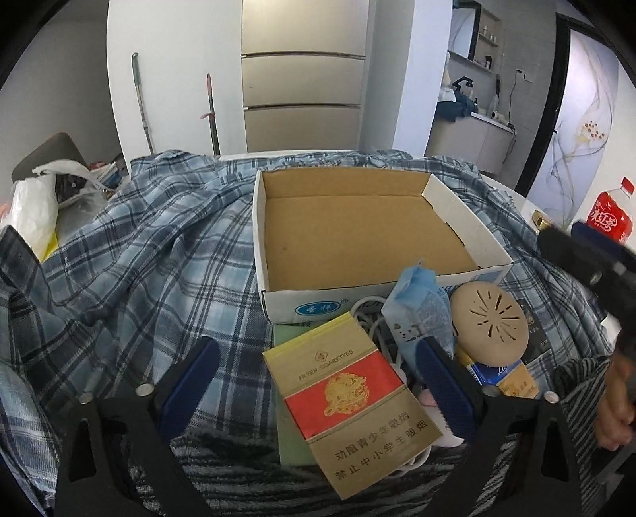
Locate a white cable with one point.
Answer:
(375,331)

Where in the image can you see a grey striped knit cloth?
(239,469)

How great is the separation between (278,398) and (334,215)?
20.8 centimetres

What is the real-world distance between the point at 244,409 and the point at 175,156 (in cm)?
38.4

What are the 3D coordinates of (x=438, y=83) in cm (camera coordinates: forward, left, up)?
(91.9, -65.5, 100.1)

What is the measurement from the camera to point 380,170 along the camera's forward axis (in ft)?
0.971

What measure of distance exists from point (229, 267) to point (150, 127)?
1.607 meters

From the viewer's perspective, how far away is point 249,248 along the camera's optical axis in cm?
23.9

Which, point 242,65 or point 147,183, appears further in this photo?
point 242,65

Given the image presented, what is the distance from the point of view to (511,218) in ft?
0.875

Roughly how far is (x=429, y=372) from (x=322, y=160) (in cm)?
36.0

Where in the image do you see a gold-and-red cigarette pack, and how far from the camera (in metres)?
(350, 402), 0.104 metres

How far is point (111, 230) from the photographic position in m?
0.202

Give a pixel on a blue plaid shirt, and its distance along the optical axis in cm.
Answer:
(159, 247), 20.2 cm

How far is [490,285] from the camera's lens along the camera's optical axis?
177 mm

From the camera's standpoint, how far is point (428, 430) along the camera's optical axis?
3.52 inches

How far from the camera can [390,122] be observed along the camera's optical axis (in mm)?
1157

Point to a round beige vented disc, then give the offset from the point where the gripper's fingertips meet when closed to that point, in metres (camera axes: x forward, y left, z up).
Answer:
[491,322], offset (0.021, -0.135, -0.007)

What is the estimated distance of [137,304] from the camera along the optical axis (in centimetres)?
16.6

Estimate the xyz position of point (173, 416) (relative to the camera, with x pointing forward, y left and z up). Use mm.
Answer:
(60, 48, -49)

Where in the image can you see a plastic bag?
(36, 215)

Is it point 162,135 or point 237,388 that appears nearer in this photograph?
point 237,388

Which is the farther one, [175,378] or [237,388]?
[237,388]
